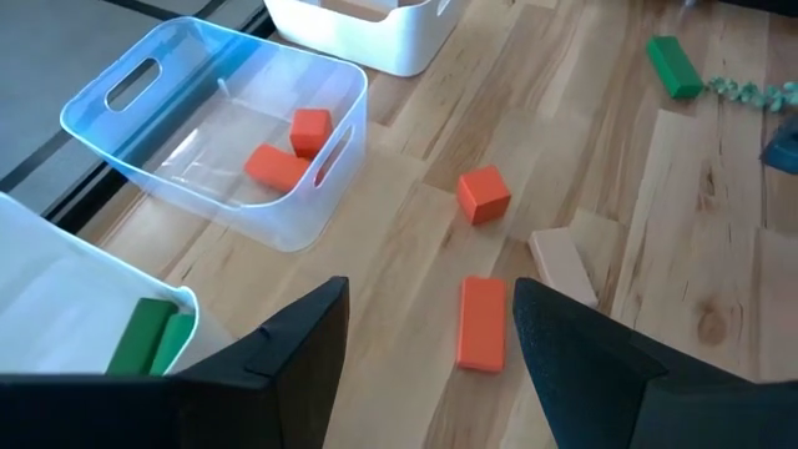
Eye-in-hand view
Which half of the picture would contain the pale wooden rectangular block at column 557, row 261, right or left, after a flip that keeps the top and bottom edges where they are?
left
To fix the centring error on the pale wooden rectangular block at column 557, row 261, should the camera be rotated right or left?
right
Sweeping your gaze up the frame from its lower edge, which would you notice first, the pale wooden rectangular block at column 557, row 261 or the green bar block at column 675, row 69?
the pale wooden rectangular block
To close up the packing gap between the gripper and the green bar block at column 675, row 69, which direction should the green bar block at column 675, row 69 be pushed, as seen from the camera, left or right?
left
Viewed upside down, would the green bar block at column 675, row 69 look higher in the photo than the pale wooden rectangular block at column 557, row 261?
no
